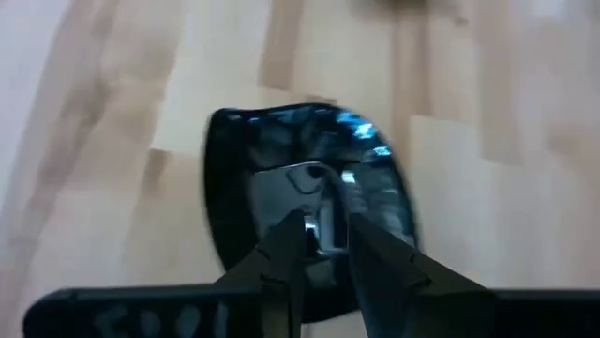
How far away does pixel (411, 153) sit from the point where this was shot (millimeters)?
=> It's about 165 mm away.
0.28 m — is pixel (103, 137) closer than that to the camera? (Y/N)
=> Y
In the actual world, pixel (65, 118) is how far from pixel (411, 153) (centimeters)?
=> Just about 17.4 cm.
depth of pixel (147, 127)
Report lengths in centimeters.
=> About 14.7 cm from the camera.
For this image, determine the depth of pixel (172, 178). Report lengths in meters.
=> That's 0.143 m.
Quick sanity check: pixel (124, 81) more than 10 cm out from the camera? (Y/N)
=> Y
